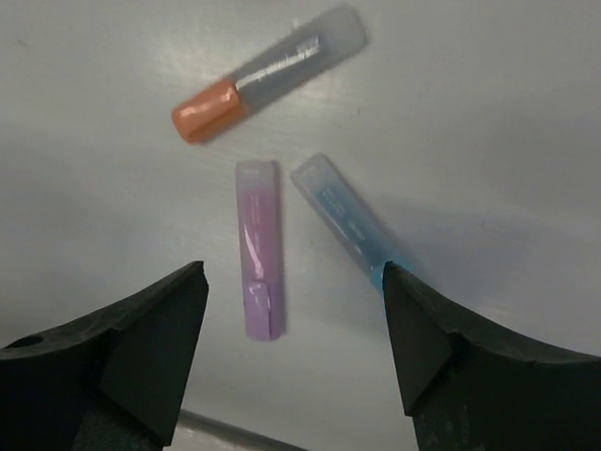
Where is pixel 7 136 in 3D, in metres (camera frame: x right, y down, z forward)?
(-0.200, -0.061, 0.272)

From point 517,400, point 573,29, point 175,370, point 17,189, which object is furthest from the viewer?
point 17,189

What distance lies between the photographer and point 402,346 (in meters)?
0.114

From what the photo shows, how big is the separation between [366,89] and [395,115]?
21 millimetres

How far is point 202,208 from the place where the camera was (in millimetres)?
256

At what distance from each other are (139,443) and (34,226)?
0.253m

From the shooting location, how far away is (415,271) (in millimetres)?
237

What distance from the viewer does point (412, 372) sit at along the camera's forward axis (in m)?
0.103

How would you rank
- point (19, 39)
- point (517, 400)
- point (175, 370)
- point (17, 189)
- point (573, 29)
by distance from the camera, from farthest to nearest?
point (17, 189)
point (19, 39)
point (573, 29)
point (175, 370)
point (517, 400)

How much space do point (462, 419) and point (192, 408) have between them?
10.95 inches

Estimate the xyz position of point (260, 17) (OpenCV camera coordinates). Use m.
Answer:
(-0.022, -0.115, 0.218)

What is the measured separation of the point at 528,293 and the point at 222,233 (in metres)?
0.189

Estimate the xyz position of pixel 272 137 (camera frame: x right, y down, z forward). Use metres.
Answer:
(-0.017, -0.052, 0.234)

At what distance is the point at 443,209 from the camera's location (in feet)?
0.739

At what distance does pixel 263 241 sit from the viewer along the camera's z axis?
25.0 cm

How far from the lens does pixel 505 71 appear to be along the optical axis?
20.0 centimetres

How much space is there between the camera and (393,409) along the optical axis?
267mm

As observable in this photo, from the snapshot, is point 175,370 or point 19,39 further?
point 19,39

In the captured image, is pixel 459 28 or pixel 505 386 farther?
pixel 459 28

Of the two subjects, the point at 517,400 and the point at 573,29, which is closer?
the point at 517,400

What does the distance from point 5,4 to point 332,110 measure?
21.5cm

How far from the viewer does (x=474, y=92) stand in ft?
0.676
